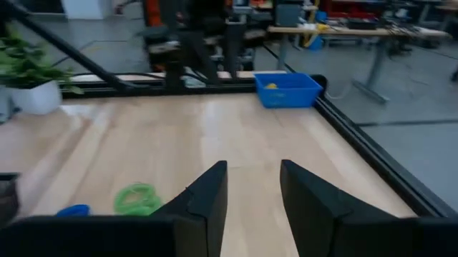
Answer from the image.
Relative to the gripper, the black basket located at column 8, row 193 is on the left.
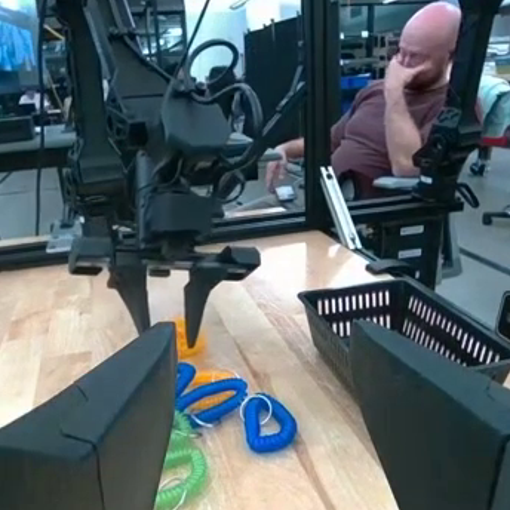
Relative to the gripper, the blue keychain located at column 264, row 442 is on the right.
